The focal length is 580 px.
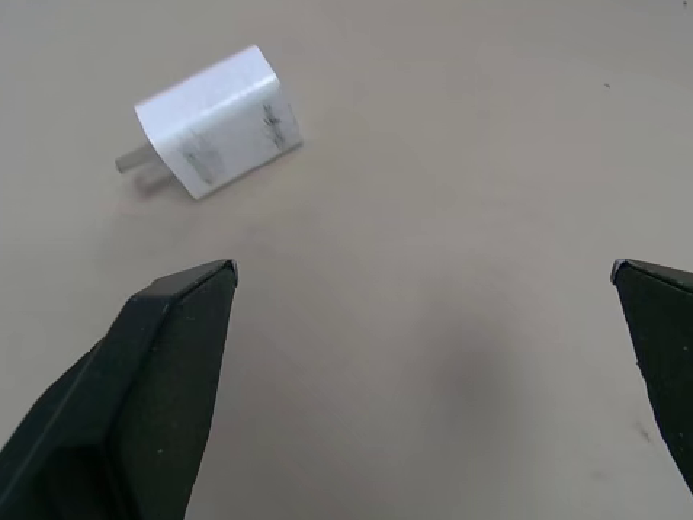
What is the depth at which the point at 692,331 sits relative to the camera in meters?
0.077

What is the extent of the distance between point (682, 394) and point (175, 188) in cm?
15.6

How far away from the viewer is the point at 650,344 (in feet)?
0.294

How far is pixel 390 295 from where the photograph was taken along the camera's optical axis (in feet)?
0.490

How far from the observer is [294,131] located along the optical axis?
0.182 meters

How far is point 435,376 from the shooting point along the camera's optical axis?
0.416 feet

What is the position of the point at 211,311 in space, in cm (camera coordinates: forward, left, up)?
(9.2, 2.1, -0.8)

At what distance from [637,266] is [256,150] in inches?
4.74

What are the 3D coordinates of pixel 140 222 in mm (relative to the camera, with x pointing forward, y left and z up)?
(185, 66, 12)

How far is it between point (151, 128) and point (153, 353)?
4.31 inches

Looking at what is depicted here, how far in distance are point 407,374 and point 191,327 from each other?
0.063m

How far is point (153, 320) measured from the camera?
0.235 ft

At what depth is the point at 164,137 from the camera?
0.526ft

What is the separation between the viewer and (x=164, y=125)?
6.34 inches

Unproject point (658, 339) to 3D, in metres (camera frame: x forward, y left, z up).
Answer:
(0.086, -0.048, -0.012)

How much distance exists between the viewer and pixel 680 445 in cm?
8.1
